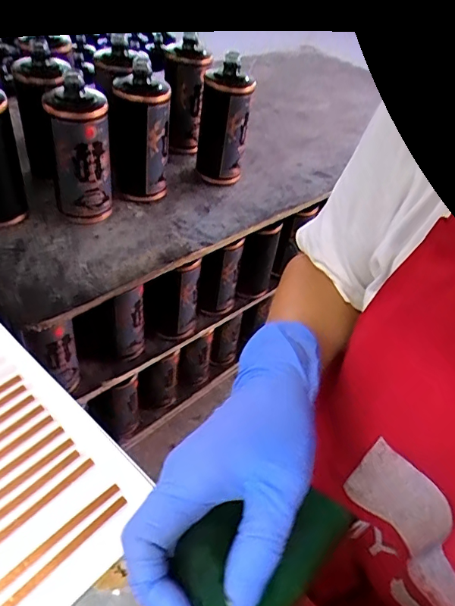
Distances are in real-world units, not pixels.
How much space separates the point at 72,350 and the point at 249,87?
0.467m

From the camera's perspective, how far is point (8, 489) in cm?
32.0

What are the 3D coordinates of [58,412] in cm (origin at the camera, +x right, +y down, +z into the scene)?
(-12.6, 8.2, 35.5)

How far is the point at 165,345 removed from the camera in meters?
0.806

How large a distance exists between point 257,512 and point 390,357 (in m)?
0.120

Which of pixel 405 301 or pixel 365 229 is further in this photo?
pixel 365 229

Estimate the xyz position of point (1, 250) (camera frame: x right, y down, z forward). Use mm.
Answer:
(-301, -70, 634)

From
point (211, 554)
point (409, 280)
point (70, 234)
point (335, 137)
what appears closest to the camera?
point (211, 554)

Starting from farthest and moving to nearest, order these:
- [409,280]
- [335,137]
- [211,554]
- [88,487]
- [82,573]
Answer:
1. [335,137]
2. [88,487]
3. [82,573]
4. [409,280]
5. [211,554]

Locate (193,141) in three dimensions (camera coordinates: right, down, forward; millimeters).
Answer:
(-60, -287, 845)

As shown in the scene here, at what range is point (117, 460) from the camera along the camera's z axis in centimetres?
33.6

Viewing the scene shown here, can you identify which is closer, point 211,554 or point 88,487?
point 211,554

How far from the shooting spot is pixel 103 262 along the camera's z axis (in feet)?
2.055

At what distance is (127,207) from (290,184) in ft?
0.976

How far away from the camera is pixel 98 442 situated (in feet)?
1.126

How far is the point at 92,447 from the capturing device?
13.44 inches

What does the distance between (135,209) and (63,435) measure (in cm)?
44.1

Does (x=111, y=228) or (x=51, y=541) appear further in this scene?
(x=111, y=228)

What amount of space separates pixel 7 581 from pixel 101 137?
49.9 centimetres

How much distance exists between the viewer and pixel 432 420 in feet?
0.821

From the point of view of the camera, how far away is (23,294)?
1.930 feet

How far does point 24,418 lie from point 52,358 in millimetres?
305

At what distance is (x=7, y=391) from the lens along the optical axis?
367 mm
